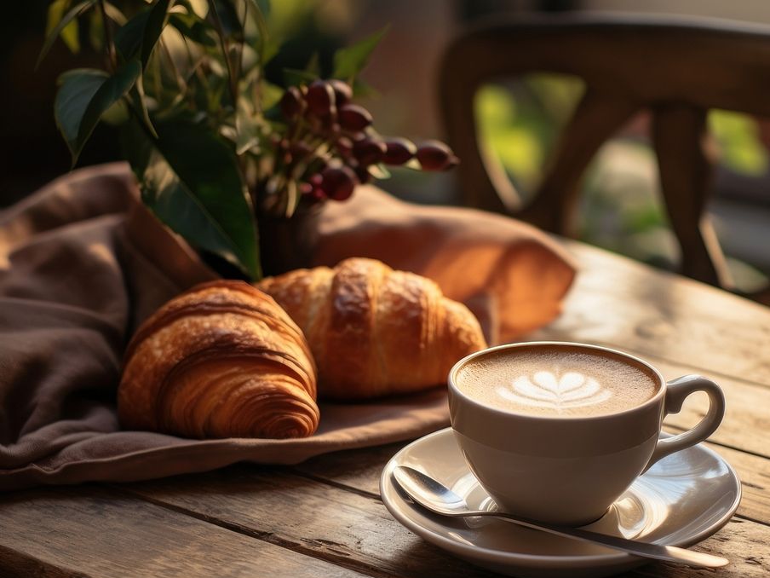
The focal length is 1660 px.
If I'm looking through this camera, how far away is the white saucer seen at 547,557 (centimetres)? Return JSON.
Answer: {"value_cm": 65.5}
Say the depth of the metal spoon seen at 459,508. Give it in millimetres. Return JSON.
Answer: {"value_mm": 710}
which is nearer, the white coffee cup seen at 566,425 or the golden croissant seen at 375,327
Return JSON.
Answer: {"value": "white coffee cup"}
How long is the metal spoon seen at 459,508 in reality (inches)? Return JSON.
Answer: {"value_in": 5.6}
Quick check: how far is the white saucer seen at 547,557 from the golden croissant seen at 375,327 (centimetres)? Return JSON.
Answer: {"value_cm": 22.4}
